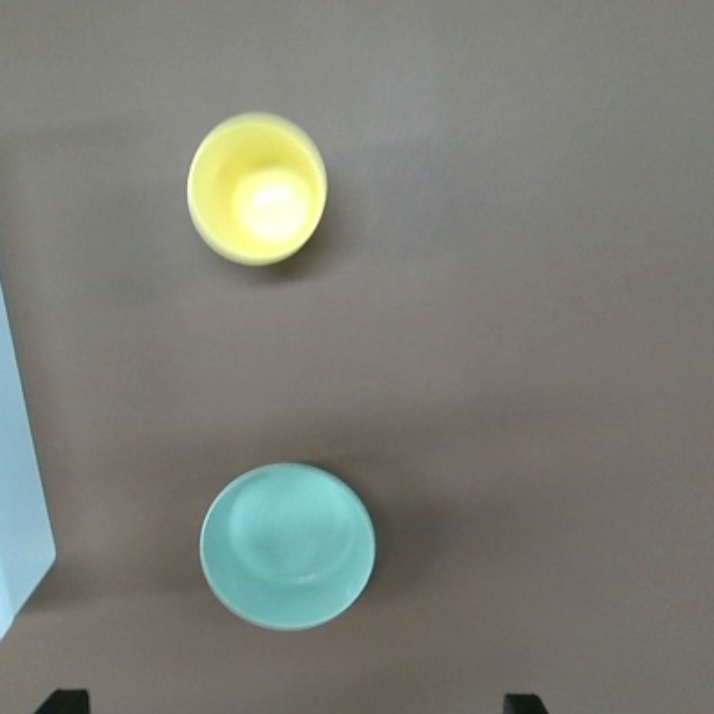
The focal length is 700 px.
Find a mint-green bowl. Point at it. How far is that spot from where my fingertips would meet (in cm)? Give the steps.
Where the fingertips would meet: at (300, 704), depth ≈ 16.4 cm
Mint-green bowl: at (289, 532), depth ≈ 52.3 cm
Forward = object depth - fingertip depth = 52.3 - 16.4 = 35.9 cm
Right of the fingertips ≈ -3.1 cm
Down from the fingertips ≈ 0.7 cm
Straight-line distance = sqrt(forward^2 + right^2 + down^2) = sqrt(35.9^2 + (-3.1)^2 + 0.7^2) = 36.0 cm
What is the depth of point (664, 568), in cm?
53.9
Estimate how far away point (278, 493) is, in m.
0.517
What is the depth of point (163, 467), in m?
0.523
